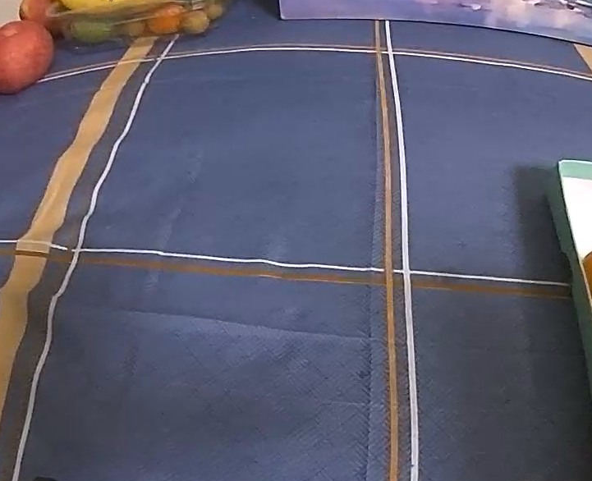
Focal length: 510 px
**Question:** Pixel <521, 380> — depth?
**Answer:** around 22.7 centimeters

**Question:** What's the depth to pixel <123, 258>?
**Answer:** around 29.0 centimeters

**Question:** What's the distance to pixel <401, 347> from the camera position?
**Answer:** around 24.4 centimeters

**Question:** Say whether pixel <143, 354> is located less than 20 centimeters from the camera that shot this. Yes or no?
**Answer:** no

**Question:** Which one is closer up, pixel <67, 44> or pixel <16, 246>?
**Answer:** pixel <16, 246>

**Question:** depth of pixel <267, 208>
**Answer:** around 30.5 centimeters

